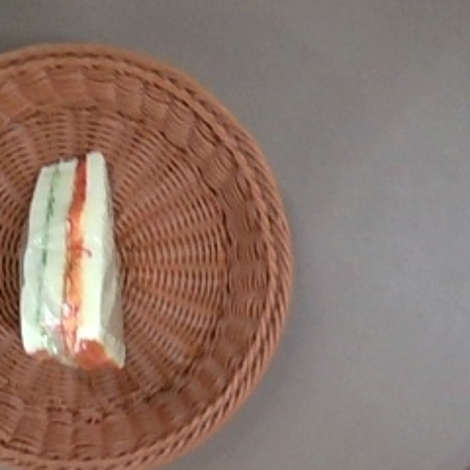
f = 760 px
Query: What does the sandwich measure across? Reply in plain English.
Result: The span of the sandwich from edge to edge is 0.060 meters.
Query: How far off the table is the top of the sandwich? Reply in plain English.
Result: Measured up from the table, the highest point of the sandwich is at 0.130 meters.
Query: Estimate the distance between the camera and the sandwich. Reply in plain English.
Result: In camera coordinates, the sandwich has a depth of 0.447 meters.
